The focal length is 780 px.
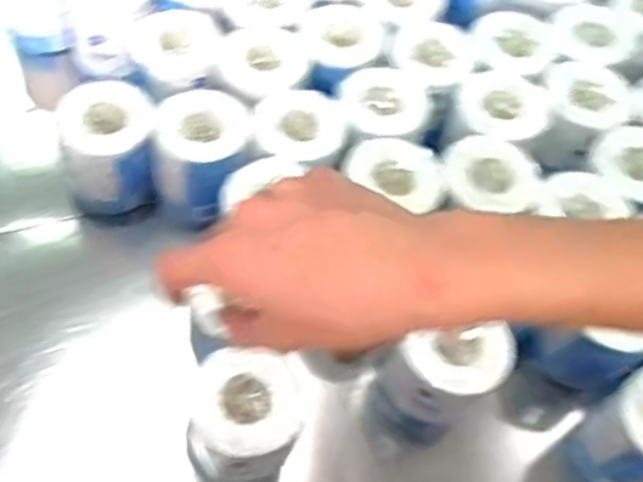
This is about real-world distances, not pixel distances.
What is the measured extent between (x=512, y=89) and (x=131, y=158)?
40.8 centimetres

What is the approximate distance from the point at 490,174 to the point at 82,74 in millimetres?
499

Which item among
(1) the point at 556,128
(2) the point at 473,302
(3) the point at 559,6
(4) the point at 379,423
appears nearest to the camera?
(2) the point at 473,302

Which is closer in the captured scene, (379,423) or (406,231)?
(406,231)

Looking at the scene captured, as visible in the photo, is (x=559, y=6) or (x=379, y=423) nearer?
(x=379, y=423)

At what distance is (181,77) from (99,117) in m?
0.11

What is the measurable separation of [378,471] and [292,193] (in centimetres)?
47.9

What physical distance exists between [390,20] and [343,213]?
618 mm

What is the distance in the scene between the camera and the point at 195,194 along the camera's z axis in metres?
0.80

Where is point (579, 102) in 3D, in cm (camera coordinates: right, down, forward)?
(27.0, -14.6, 86.7)

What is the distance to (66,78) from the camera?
94.0 centimetres

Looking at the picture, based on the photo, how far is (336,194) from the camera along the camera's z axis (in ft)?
1.11

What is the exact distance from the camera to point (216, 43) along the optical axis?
0.85 m

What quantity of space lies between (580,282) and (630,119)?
2.021ft

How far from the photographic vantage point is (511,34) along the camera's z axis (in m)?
0.90

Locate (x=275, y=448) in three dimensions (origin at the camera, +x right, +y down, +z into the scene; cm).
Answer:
(-3.8, 17.2, 63.5)

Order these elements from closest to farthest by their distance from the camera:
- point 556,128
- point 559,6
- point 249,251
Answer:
point 249,251 → point 556,128 → point 559,6

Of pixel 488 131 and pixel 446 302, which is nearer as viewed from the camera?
pixel 446 302

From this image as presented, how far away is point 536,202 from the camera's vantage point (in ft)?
2.56

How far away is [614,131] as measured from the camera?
0.84 meters

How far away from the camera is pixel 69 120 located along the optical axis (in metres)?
0.77

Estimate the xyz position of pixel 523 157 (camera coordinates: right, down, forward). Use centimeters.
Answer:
(19.6, -8.2, 79.7)

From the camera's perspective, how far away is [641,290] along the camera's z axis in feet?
0.95
